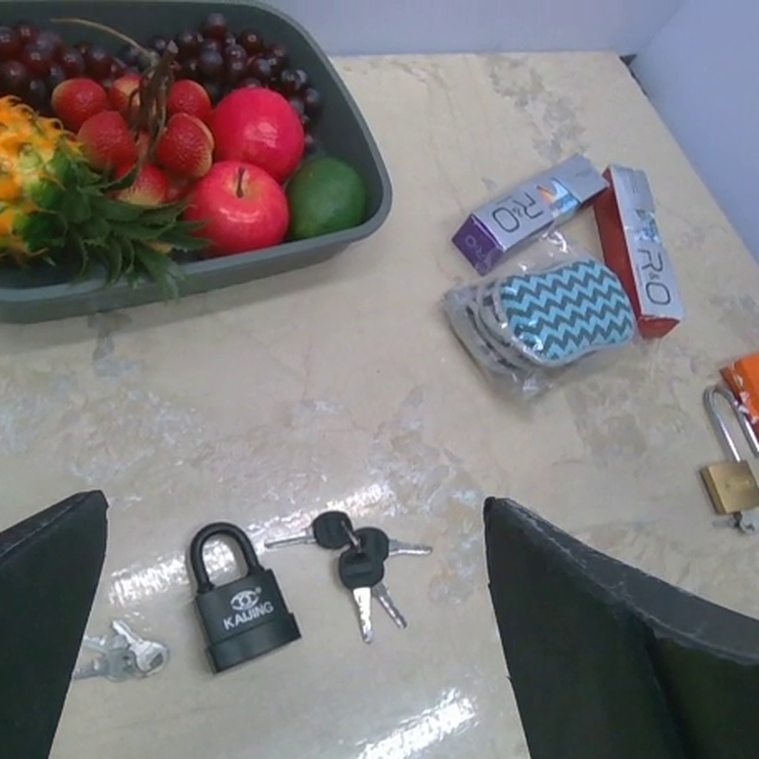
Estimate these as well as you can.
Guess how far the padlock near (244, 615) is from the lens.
39 centimetres

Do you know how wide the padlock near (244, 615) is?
5 centimetres

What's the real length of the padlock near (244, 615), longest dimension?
9 centimetres

